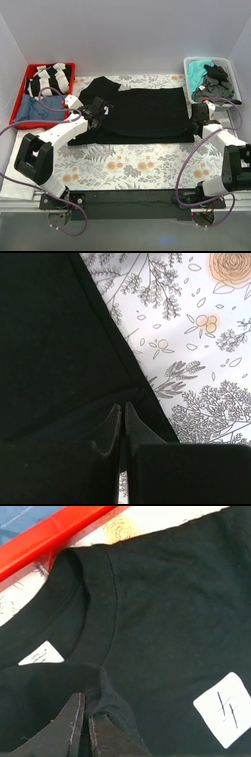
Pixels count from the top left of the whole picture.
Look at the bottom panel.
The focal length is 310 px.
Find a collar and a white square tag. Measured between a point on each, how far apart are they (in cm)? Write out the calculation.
Collar: pixel (101, 600), depth ≈ 26.0 cm
White square tag: pixel (227, 709), depth ≈ 27.0 cm
Gap across the image ≈ 14.6 cm
Depth gap = 27.0 - 26.0 = 1.0 cm
Total distance = sqrt(gap across the image^2 + depth gap^2) = sqrt(14.6^2 + 1.0^2) = 14.6 cm
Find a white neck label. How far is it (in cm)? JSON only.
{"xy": [42, 653], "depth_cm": 24.7}
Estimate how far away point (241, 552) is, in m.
0.290
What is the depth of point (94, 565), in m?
0.254
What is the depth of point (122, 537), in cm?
27.2
